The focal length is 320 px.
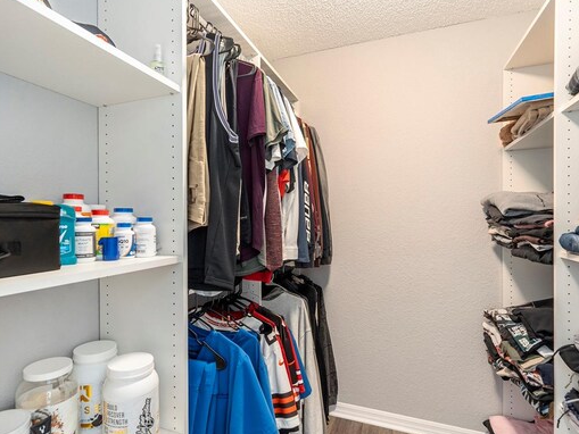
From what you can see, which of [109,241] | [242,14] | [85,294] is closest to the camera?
[109,241]

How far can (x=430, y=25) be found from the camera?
6.60 feet

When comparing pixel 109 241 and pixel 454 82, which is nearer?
pixel 109 241

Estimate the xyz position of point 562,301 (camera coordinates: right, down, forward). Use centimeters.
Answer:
(88, 28, 110)

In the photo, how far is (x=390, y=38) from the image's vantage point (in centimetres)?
212

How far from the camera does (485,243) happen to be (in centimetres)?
193

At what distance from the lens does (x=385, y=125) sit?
83.4 inches

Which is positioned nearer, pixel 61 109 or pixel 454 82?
pixel 61 109

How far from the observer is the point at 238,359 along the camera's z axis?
1.05m

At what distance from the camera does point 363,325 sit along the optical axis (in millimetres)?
2112

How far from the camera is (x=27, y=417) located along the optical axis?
1.98 feet

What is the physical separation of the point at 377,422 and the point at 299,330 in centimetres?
93

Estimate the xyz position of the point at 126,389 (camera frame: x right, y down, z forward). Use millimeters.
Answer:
(-376, 398, 713)

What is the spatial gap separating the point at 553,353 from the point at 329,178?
56.5 inches

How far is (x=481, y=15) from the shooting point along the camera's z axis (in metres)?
1.93

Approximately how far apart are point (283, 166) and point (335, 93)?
1.23 meters

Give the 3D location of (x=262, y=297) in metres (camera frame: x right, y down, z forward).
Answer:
(-0.15, 0.43, 1.72)

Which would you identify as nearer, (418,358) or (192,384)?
(192,384)

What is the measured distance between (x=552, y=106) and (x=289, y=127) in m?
1.07

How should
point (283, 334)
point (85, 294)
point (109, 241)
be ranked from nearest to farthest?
point (109, 241) → point (85, 294) → point (283, 334)

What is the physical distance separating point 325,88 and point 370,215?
36.2 inches

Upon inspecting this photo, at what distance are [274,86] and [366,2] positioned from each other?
35.7 inches

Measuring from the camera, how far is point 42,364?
71 cm
